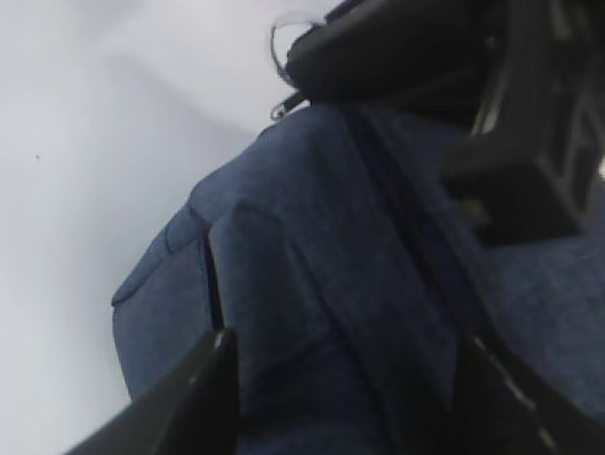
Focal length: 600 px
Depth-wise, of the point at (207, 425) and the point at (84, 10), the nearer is the point at (207, 425).
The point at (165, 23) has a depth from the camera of 0.332 m.
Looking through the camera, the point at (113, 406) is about 0.282 m away.
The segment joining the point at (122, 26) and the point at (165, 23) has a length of 0.022 m.
